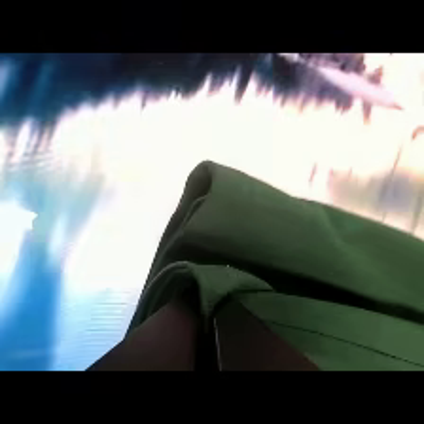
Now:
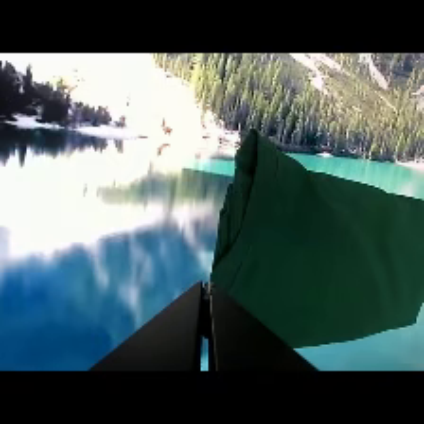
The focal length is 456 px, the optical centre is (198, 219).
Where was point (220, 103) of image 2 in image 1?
out of view
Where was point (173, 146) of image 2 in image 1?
out of view
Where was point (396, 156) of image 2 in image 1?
out of view
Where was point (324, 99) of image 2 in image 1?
out of view
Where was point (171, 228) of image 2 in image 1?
out of view
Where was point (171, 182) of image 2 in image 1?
out of view
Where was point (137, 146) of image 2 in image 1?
out of view
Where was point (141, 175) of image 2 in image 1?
out of view
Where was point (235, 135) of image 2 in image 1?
out of view
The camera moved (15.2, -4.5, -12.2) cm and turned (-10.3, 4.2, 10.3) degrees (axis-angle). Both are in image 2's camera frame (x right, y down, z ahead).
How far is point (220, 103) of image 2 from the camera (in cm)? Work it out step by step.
In image 1: out of view, so can't triangulate
Estimated depth ≈ 38.2 cm
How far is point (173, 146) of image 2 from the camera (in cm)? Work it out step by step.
In image 1: out of view, so can't triangulate
Estimated depth ≈ 37.3 cm
